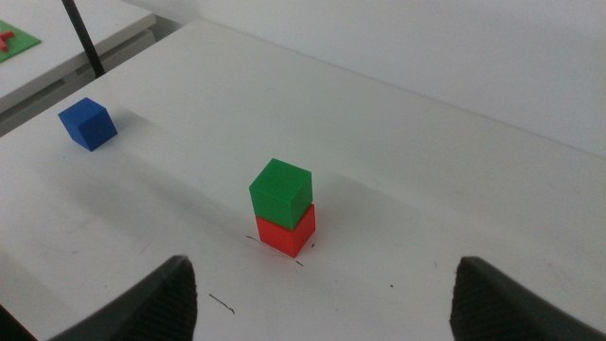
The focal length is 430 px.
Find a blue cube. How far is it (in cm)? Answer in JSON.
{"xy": [85, 117], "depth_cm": 60.8}
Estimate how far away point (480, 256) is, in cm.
50.4
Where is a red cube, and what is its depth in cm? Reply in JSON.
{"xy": [285, 240], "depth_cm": 49.6}
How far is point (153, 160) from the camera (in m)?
0.626
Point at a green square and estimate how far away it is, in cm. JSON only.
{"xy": [280, 188], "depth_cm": 45.5}
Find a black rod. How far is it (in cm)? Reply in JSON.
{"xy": [77, 18], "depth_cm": 74.3}
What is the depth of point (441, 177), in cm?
59.0
